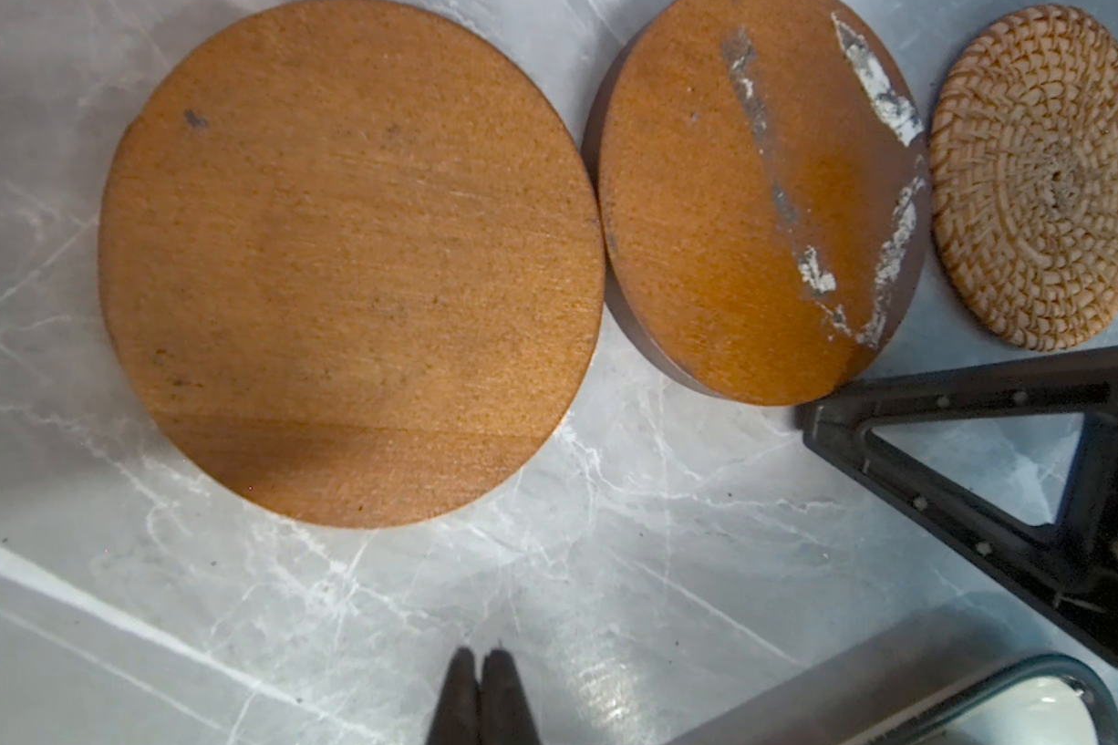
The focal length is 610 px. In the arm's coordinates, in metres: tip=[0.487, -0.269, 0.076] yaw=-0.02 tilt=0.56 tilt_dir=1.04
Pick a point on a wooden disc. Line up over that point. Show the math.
Wooden disc: pixel (349, 243)
Where the gripper would land: (406, 564)
Offset right in the picture ≈ -0.014 m
Offset up in the picture ≈ 0.071 m
Picture right, in the arm's axes = (cos(yaw), sin(yaw)) = (cos(-0.02), sin(-0.02)) = (1.000, -0.020)
Picture up, in the arm's axes = (-sin(yaw), cos(yaw)) = (0.020, 1.000)
Move = offset right × picture right + offset up × picture up = -0.014 × (1.000, -0.020) + 0.071 × (0.020, 1.000) = (-0.013, 0.071) m
Goal = tip + move = (0.487, -0.269) + (-0.013, 0.071) = (0.474, -0.198) m
Length of the move = √((-0.013)² + 0.071²) = 0.072 m
Already lined up (within 0.02 m)? 0.072 ≥ 0.02, so no
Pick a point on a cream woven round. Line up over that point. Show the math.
Cream woven round: pixel (1042, 132)
Where the gripper would land: (406, 564)
Offset right in the picture ≈ 0.213 m
Offset up in the picture ≈ 0.115 m
Picture right, in the arm's axes = (cos(yaw), sin(yaw)) = (cos(-0.02), sin(-0.02)) = (1.000, -0.020)
Picture up, in the arm's axes = (-sin(yaw), cos(yaw)) = (0.020, 1.000)
Move = offset right × picture right + offset up × picture up = 0.213 × (1.000, -0.020) + 0.115 × (0.020, 1.000) = (0.215, 0.111) m
Goal = tip + move = (0.487, -0.269) + (0.215, 0.111) = (0.702, -0.158) m
Length of the move = √(0.215² + 0.111²) = 0.242 m
Already lined up (within 0.02 m)? 0.242 ≥ 0.02, so no
